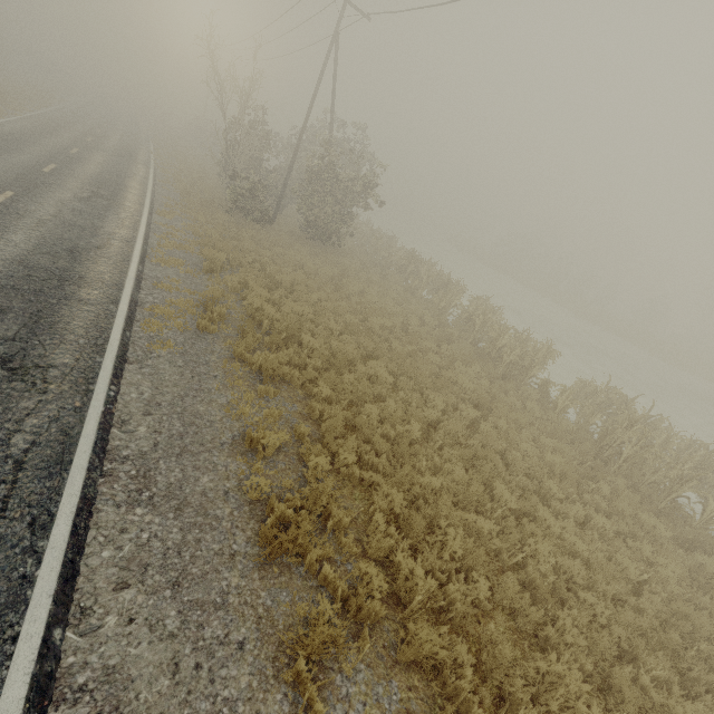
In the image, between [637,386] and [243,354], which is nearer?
[243,354]

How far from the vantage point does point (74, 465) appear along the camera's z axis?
187 inches

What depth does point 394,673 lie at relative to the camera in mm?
4238

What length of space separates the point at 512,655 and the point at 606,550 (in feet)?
13.6

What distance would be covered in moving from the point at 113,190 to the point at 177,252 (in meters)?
6.36

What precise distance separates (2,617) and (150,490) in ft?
6.02

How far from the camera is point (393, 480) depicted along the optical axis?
21.5ft

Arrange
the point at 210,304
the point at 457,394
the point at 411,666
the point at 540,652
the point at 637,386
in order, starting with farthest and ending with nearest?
the point at 637,386
the point at 457,394
the point at 210,304
the point at 540,652
the point at 411,666

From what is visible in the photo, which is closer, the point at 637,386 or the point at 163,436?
the point at 163,436

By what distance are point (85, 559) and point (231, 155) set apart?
23288 mm

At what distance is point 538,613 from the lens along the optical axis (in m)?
5.25

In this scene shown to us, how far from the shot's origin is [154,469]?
5.31 metres

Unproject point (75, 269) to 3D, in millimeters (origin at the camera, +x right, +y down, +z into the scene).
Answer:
(-7046, -2191, 8930)

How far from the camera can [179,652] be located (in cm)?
366

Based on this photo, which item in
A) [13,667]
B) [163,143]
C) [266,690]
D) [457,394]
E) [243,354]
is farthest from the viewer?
[163,143]

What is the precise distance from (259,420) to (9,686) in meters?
4.39

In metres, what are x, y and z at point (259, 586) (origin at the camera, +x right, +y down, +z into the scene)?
(-1.22, 2.87, 4.46)

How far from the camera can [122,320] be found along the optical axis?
7922 millimetres

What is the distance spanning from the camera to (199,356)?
8094 millimetres

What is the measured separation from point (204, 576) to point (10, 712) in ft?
5.75

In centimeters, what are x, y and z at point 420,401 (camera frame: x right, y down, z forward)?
(170, 119, 964)

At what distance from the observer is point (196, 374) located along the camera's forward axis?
7.53 metres

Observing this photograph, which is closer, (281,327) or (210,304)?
(210,304)
